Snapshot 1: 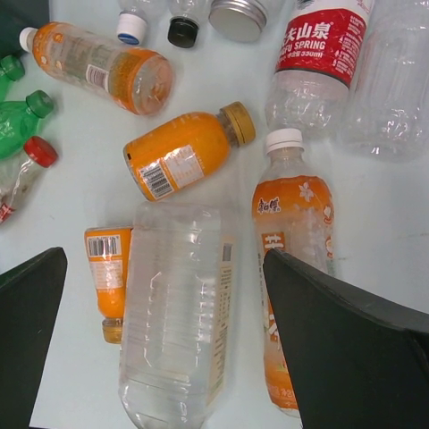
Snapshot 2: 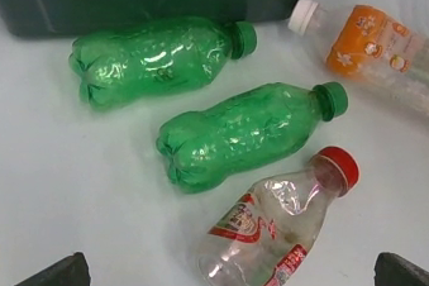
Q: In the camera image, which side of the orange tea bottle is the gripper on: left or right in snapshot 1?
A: right
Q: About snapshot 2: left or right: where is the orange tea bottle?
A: right
